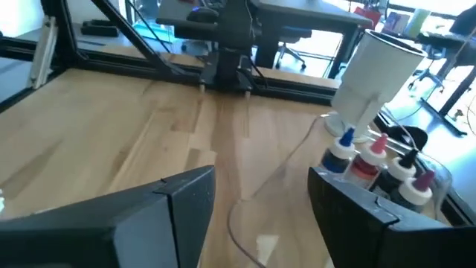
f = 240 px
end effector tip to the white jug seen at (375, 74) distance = 15.2 inches
